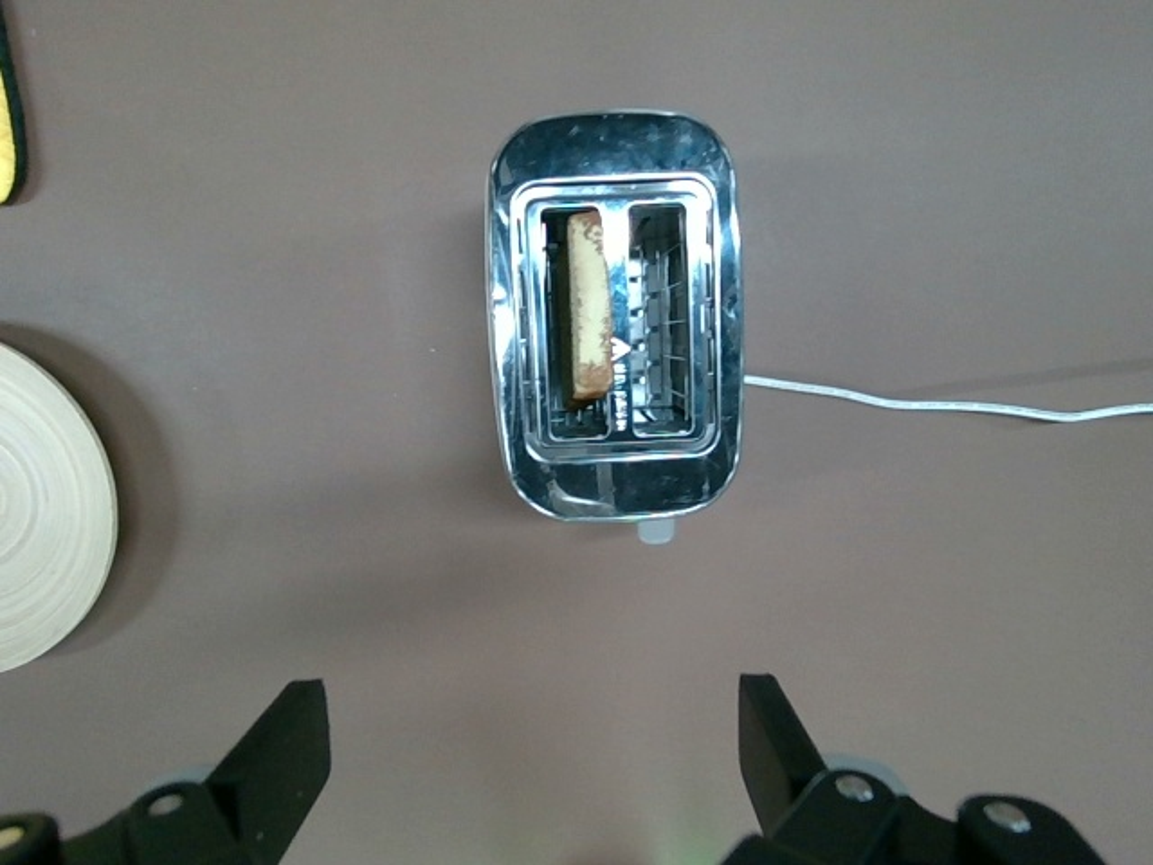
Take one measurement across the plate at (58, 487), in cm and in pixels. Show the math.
Actual size ~ 22.6 cm
Edges: (58, 382), (58, 642)
Size in pixels = 642 - 382 = 260 px
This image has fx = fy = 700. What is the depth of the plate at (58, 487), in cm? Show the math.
Distance = focal length * actual size / size in pixels = 700 * 22.6 / 260 = 60.8 cm
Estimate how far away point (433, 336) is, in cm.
59.8
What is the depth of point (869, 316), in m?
0.600
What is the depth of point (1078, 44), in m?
0.573
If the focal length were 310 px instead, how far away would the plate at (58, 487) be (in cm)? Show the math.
Distance = focal length * actual size / size in pixels = 310 * 22.6 / 260 = 26.9 cm
